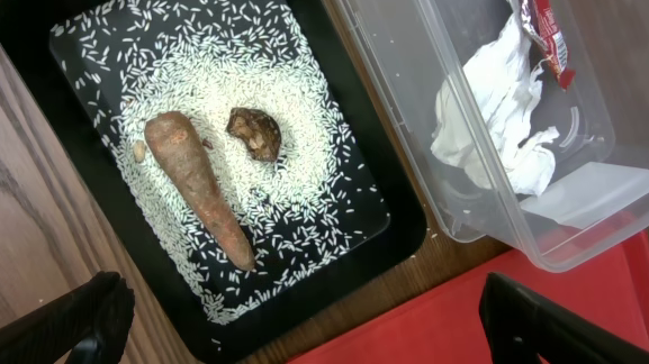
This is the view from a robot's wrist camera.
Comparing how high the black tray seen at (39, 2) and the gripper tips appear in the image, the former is higher.
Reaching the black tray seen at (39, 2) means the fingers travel 7 inches left, 2 inches up and 7 inches forward.
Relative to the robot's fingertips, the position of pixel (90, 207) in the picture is higher.
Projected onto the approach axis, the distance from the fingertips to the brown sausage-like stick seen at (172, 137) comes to 6 inches.
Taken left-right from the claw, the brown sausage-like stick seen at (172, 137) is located 3 inches left.
